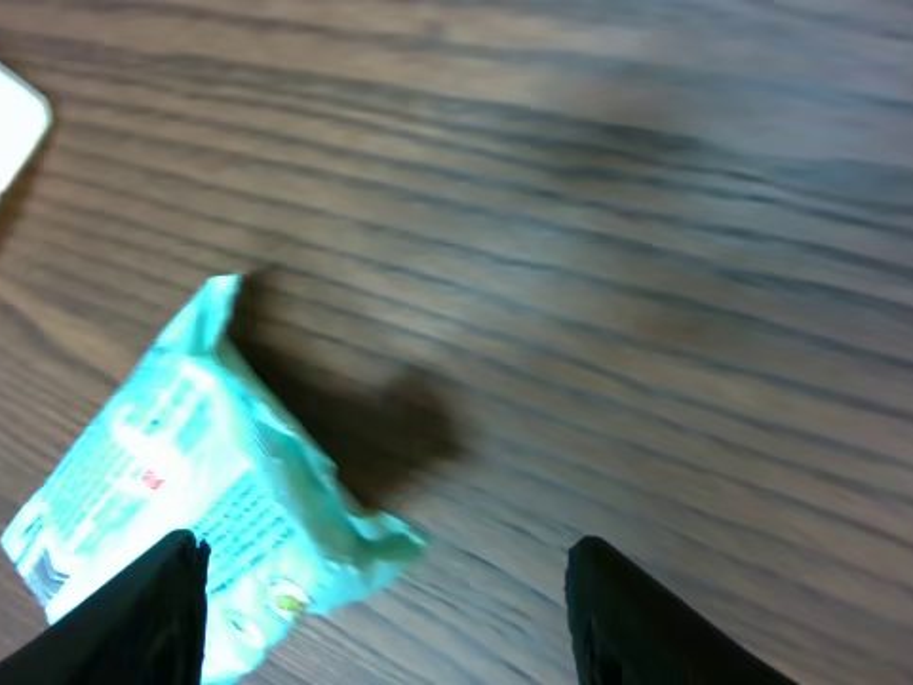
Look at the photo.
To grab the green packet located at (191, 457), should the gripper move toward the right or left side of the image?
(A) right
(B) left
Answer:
B
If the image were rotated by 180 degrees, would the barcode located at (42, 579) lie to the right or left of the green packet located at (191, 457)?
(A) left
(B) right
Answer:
B
